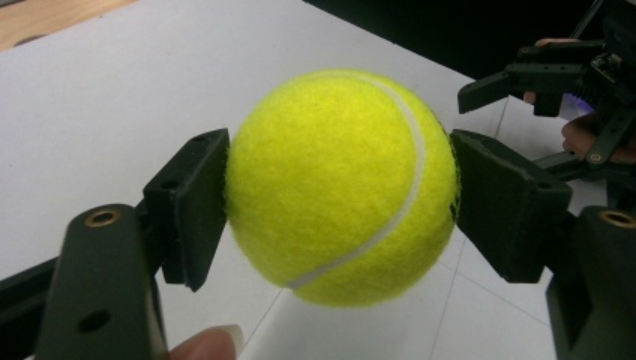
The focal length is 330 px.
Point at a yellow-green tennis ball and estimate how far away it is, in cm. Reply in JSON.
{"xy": [341, 191], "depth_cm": 7.9}
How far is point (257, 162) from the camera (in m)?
0.087
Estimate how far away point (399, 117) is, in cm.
8.6
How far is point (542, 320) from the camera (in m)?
0.211
